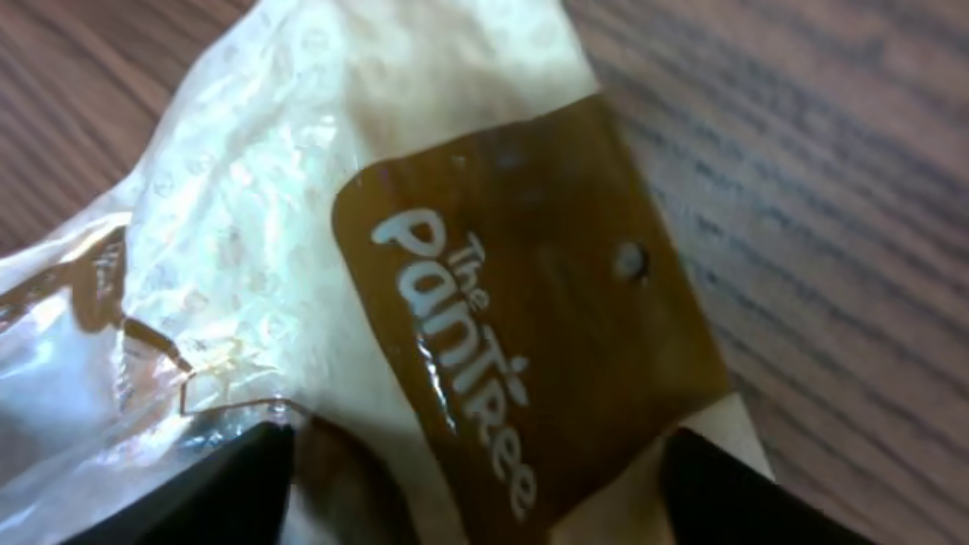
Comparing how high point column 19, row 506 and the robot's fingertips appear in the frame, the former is lower.
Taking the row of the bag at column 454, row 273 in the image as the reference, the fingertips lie below it.
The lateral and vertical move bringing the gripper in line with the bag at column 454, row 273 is 0.004 m to the left and 0.038 m up.
